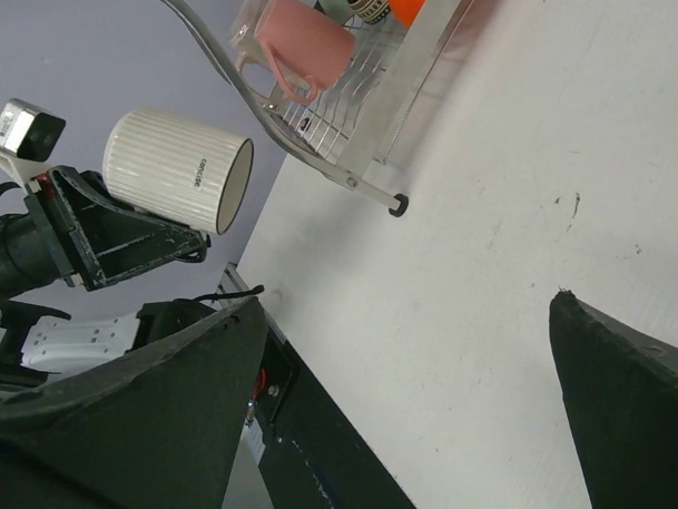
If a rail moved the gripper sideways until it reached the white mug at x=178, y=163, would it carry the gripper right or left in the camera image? left
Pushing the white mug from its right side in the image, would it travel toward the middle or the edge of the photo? the edge
